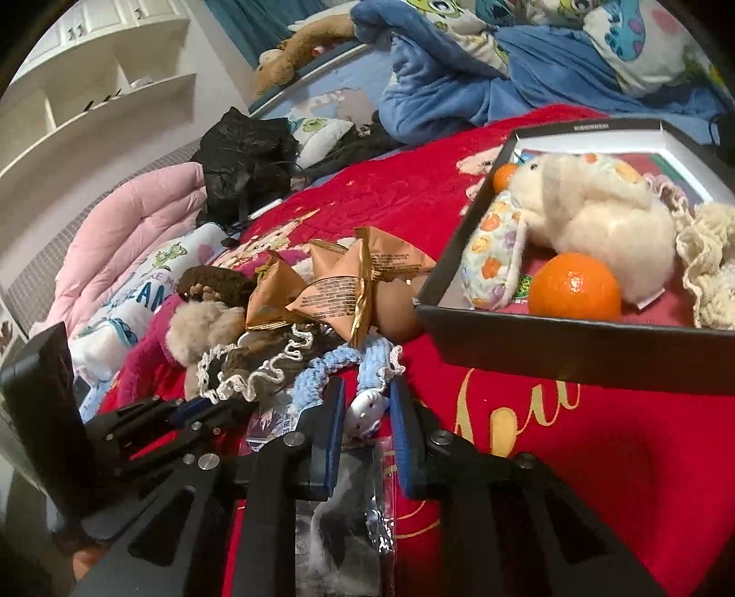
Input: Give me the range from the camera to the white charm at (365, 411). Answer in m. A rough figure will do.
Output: Approx. 0.11m.
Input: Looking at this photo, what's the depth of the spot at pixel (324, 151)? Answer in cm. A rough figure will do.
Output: Approx. 105cm.
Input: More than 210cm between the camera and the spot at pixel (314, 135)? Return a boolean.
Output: False
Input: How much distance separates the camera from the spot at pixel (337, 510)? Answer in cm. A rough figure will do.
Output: Approx. 9cm.
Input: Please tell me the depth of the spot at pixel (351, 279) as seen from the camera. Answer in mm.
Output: Approx. 139mm.
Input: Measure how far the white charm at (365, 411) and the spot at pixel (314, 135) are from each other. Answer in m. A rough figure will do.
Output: Approx. 1.23m.
